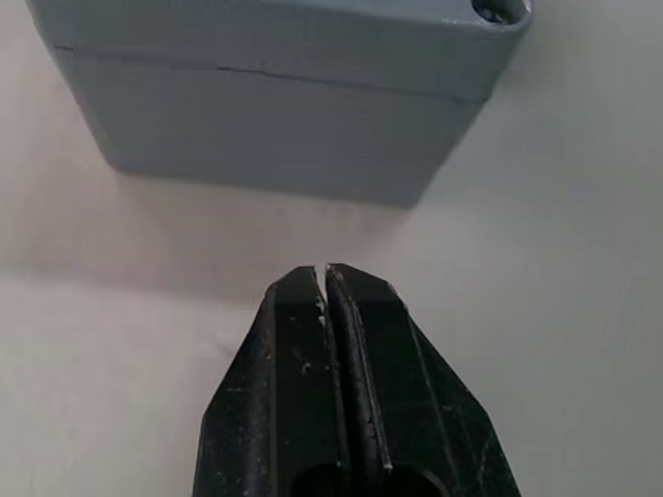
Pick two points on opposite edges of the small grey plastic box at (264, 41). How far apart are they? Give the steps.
Physical size ≈ 7.1 cm
Opposite edges: (45, 41), (518, 41)
Apparent size = 518 - 45 = 473 px
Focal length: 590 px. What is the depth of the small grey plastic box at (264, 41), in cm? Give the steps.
Depth = focal length · physical size / apparent size = 590 · 7.1 / 473 = 8.9 cm
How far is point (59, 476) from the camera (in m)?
0.108
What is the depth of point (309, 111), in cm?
10.1
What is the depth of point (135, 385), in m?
0.114
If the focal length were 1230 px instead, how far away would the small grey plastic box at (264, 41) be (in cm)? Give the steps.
Depth = focal length · physical size / apparent size = 1230 · 7.1 / 473 = 18.5 cm
